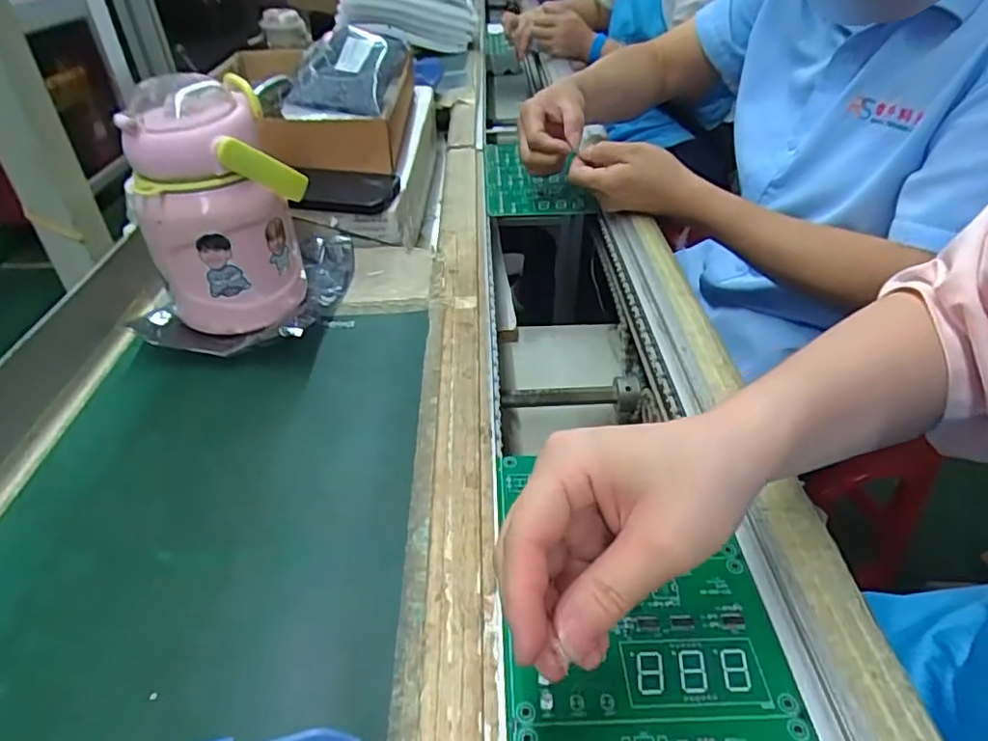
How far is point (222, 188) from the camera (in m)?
0.392
